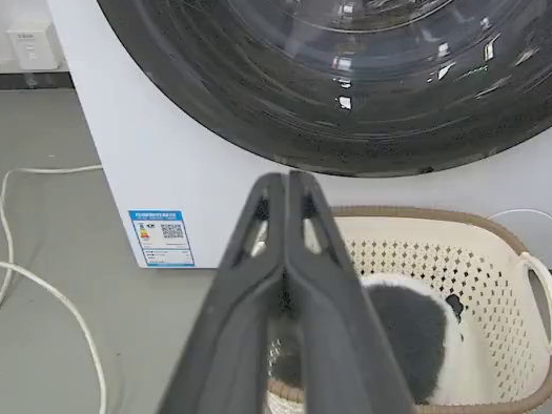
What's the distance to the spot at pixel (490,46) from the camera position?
45.0 centimeters
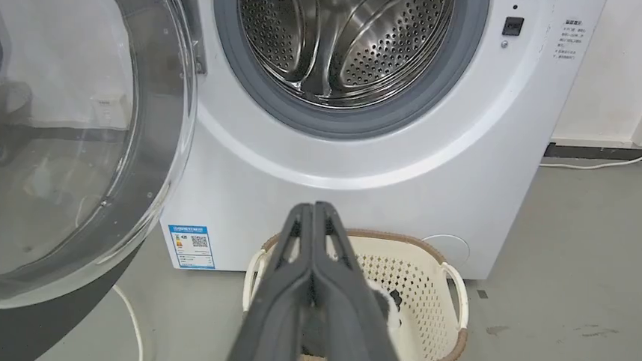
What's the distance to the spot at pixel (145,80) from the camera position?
31.4 centimeters
